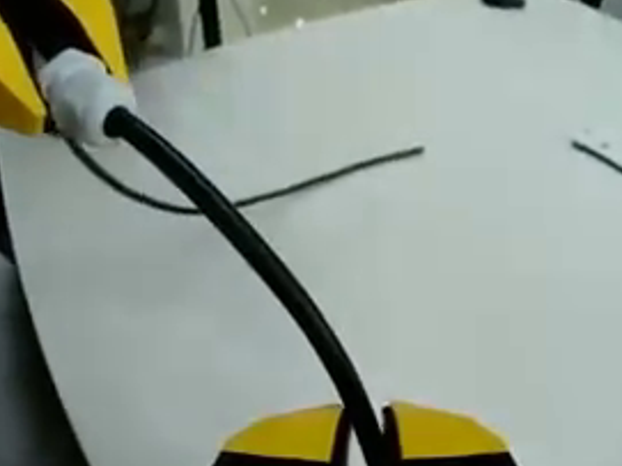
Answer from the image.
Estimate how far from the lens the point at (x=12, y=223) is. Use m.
About 0.415 m.

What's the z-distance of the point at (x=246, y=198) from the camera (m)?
About 0.441 m.

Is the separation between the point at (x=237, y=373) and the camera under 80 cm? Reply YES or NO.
YES.

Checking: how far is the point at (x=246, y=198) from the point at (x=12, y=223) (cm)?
About 23.9 cm.

